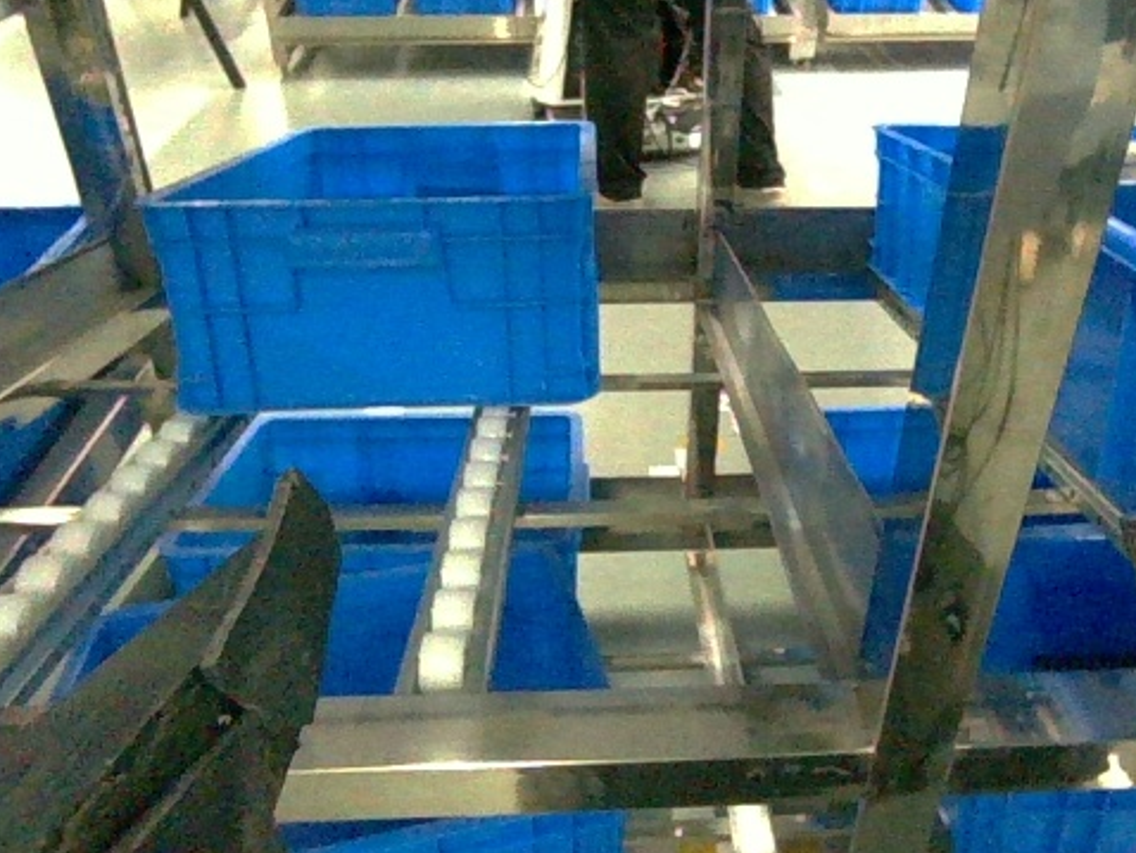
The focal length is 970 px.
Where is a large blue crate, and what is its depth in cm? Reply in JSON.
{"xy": [376, 267], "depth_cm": 68.2}
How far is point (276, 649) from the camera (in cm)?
8.6
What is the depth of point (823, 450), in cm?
60.7
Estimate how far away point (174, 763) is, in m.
0.075
